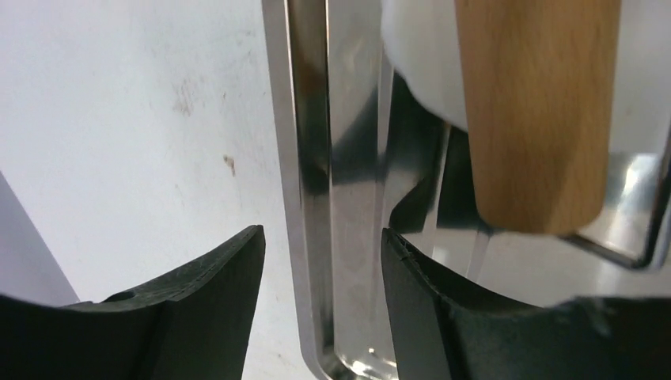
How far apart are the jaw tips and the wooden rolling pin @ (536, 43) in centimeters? The fingertips are 10.5 centimeters from the wooden rolling pin.
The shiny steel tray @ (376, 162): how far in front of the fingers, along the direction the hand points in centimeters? 1.8 centimeters from the fingertips.
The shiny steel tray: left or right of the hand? Going by the photo, right.
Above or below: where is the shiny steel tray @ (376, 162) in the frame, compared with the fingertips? In the frame, the shiny steel tray @ (376, 162) is above the fingertips.
